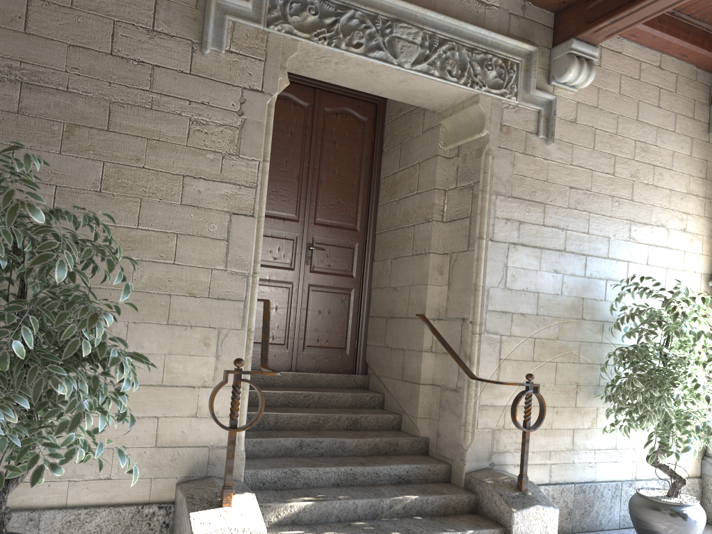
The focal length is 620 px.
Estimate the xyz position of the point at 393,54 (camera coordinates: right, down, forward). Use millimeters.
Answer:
(197, -1275, 3258)

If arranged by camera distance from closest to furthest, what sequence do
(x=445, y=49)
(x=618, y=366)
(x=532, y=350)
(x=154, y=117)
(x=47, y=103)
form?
(x=47, y=103) < (x=154, y=117) < (x=445, y=49) < (x=532, y=350) < (x=618, y=366)

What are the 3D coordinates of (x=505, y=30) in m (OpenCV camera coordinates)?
(0.87, -1.55, 3.60)

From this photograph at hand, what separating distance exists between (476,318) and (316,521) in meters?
1.41

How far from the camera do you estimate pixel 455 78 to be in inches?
134

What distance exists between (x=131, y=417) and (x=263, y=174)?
1.38 metres

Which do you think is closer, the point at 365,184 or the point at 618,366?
the point at 618,366

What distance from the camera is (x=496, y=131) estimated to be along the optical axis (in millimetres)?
3564

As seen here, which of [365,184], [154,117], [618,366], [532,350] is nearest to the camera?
[154,117]

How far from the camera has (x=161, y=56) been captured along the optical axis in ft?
9.06

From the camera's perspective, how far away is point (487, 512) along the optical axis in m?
3.25

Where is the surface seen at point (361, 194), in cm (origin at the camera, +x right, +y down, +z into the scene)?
(4, -74, 452)

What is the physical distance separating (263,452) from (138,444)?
2.65ft

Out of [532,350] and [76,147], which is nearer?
[76,147]

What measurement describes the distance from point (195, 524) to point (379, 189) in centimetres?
282

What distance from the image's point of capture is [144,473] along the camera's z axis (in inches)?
107

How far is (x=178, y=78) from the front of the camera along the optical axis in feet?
9.16

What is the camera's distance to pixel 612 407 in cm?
357

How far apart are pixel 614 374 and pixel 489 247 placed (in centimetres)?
126

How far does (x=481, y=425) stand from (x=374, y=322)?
1.21m

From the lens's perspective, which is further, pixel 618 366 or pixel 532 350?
pixel 618 366

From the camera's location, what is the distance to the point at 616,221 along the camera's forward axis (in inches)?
156

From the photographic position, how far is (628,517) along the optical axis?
397 cm
